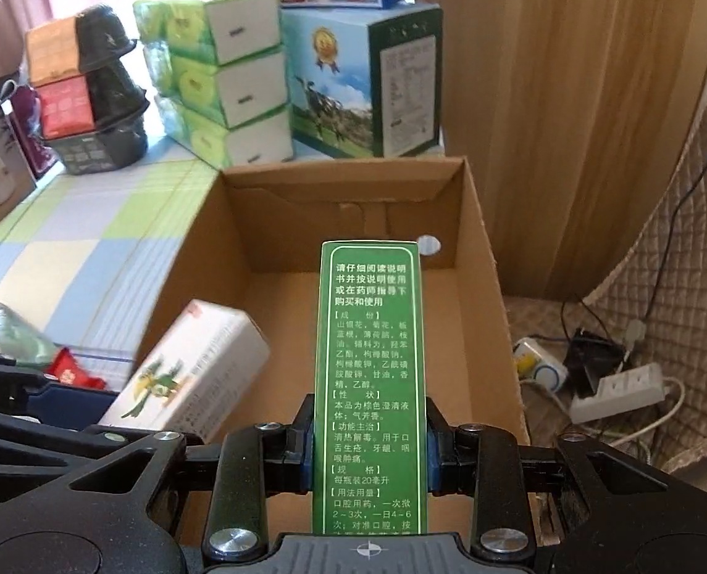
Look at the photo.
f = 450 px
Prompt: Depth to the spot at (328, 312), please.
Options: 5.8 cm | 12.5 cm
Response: 12.5 cm

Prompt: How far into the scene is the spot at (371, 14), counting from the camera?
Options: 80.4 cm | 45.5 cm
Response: 45.5 cm

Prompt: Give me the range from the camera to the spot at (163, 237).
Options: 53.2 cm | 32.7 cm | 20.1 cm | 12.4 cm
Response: 53.2 cm

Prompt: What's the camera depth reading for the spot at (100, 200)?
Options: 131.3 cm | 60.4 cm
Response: 60.4 cm

